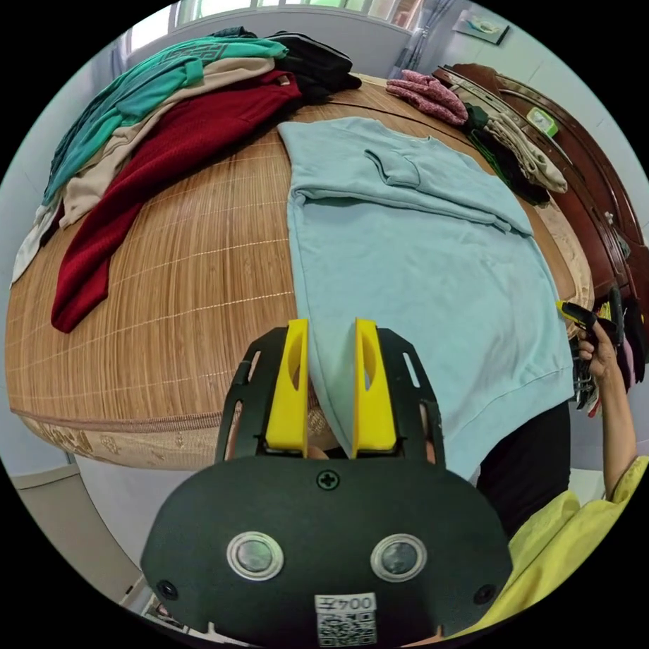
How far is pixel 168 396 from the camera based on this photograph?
16.0cm

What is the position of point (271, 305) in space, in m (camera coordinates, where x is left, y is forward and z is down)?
(0.055, 0.203, -0.020)

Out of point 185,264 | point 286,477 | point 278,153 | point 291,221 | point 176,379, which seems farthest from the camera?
point 278,153

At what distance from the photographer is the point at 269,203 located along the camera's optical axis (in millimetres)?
240

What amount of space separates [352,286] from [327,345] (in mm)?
74

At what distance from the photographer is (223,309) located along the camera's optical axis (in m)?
0.193

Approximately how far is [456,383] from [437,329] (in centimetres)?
7.5

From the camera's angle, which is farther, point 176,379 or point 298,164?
point 298,164

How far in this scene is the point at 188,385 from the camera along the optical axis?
167mm

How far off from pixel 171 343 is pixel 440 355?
1.007ft

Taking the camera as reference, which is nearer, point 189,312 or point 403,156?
point 189,312

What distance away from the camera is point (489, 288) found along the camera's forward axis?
261mm

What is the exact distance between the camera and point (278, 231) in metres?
0.230

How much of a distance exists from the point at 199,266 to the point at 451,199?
43.3cm

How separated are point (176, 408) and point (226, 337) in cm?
9.3

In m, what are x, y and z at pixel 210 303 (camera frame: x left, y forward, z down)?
(0.121, 0.192, -0.022)

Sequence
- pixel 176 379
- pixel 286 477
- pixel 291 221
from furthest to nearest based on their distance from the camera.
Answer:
pixel 291 221
pixel 176 379
pixel 286 477

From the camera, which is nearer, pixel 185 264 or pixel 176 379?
pixel 176 379

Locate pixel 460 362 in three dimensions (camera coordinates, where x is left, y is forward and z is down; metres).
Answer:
(-0.174, 0.218, 0.048)

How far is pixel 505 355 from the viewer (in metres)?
0.236

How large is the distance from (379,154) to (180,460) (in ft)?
1.813

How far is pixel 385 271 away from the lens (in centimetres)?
23.4

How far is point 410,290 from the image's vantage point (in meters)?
0.232
